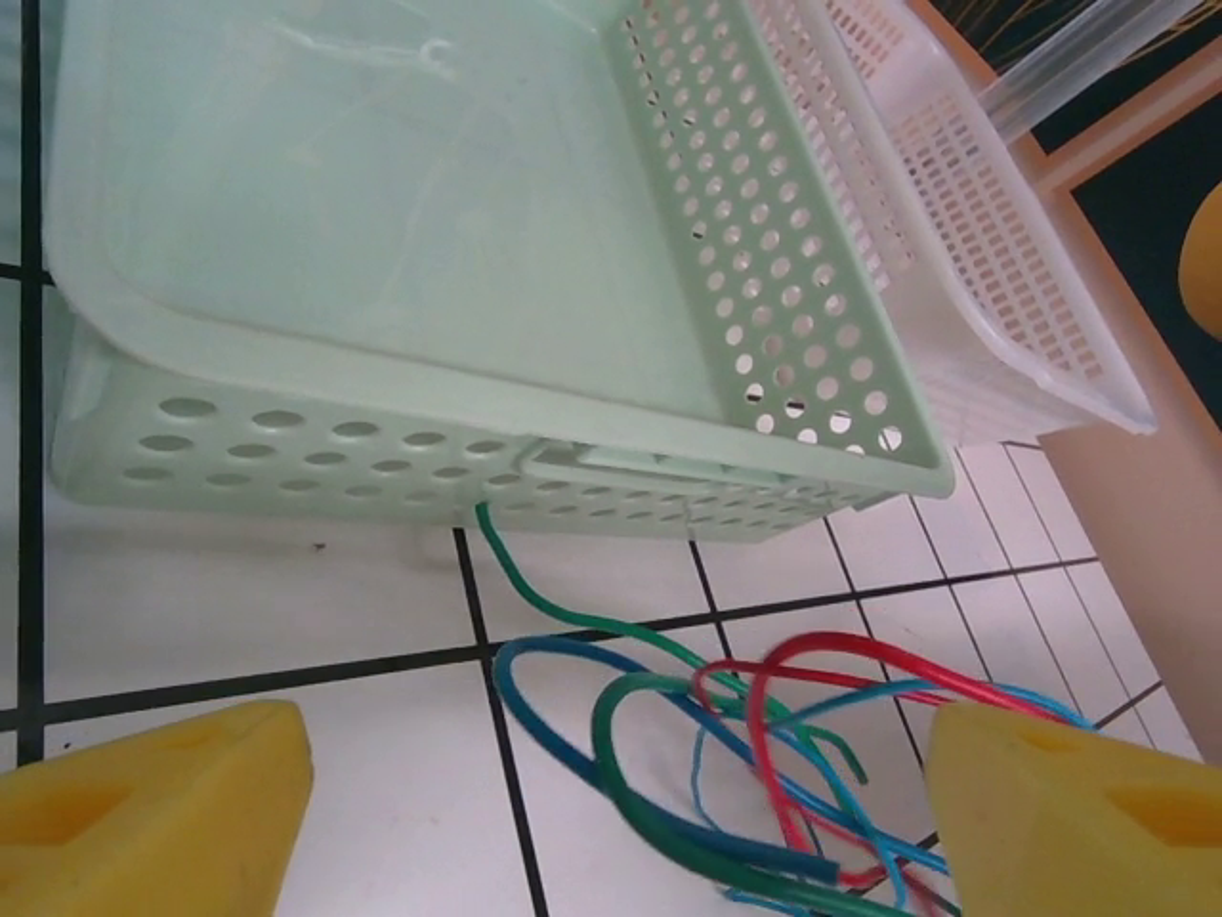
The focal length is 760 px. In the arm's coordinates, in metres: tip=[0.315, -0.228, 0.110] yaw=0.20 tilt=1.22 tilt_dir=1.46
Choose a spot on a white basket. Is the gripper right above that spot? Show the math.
White basket: at (1016, 358)
Going straight down, the gripper lands at: (304, 850)
Offset right in the image ~ 0.201 m
Offset up in the image ~ 0.185 m
Image right, in the arm's axes = (cos(yaw), sin(yaw)) = (cos(0.20), sin(0.20)) = (0.980, 0.199)
Image up, in the arm's axes = (-sin(yaw), cos(yaw)) = (-0.199, 0.980)
Move = offset right * image right + offset up * image up = 0.201 * (0.980, 0.199) + 0.185 * (-0.199, 0.980) = (0.160, 0.221) m
Target = tip + move = (0.315, -0.228) + (0.160, 0.221) = (0.475, -0.007) m
Length of the move = sqrt(0.160**2 + 0.221**2) = 0.273 m
Lined up (within 0.02 m)? 0.273 >= 0.02, so no
